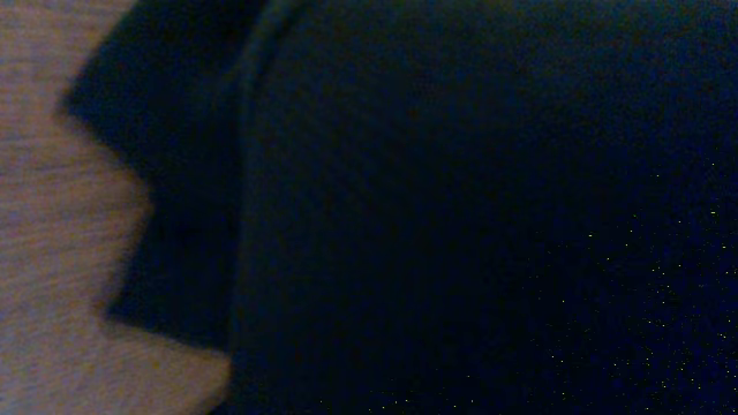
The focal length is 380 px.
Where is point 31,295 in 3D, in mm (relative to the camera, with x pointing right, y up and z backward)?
(-76, -20, -83)

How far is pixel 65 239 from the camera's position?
0.283ft

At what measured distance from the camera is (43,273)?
8.4cm

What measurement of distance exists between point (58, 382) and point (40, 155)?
0.06m

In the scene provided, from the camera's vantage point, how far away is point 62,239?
3.38 inches

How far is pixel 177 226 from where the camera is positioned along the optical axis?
0.10 m

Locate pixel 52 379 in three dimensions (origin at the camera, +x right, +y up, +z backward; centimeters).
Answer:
(-7.6, -4.1, -8.9)

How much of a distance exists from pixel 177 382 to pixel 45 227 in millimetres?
56

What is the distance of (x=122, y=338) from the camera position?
0.10 meters

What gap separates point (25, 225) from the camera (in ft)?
0.27

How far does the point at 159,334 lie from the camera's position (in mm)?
103

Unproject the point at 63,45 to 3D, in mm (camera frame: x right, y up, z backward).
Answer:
(-66, 35, -80)

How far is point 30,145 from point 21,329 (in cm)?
4.1

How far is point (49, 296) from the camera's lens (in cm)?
8.6

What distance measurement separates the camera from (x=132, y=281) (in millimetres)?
96
